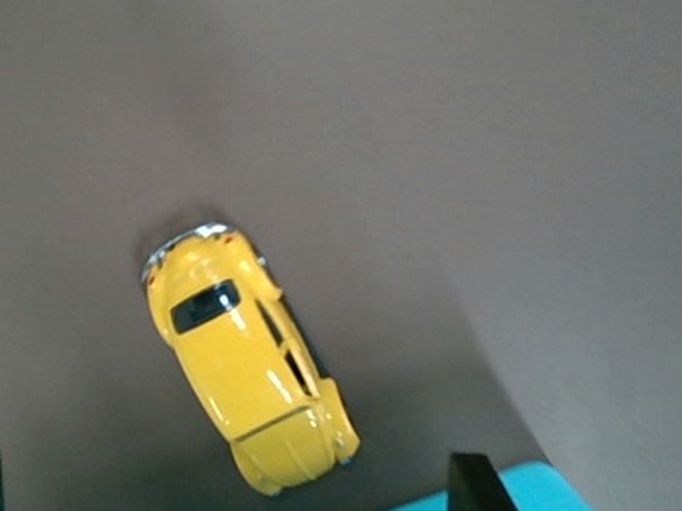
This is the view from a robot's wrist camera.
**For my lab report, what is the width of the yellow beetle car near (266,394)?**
~1.8 inches

